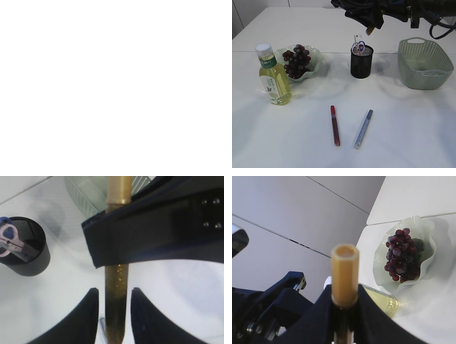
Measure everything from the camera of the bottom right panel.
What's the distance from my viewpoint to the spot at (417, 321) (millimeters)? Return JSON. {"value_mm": 400}
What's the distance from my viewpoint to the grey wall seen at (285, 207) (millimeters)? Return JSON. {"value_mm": 1047}
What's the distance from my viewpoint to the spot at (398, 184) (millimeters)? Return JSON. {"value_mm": 753}
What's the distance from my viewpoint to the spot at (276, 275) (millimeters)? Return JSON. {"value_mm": 1083}
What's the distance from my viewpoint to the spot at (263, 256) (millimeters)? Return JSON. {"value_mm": 1042}
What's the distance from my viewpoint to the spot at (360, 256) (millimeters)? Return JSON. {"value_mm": 786}
